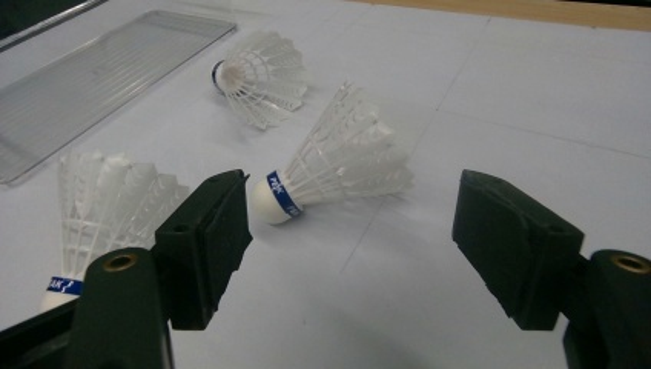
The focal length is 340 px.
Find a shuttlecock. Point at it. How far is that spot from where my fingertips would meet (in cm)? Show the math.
Where the fingertips would meet: pixel (351, 203), depth ≈ 11.2 cm
Shuttlecock: pixel (261, 73), depth ≈ 25.7 cm
Ahead = object depth − fingertip depth = 25.7 − 11.2 = 14.5 cm
Right of the fingertips ≈ -5.7 cm
Down from the fingertips ≈ -9.2 cm
Total distance = √(ahead² + right² + down²) = √(14.5² + (-5.7)² + (-9.2)²) = 18.1 cm
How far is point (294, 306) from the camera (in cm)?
15.1
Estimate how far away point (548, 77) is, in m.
0.239
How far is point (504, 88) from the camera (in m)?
0.237
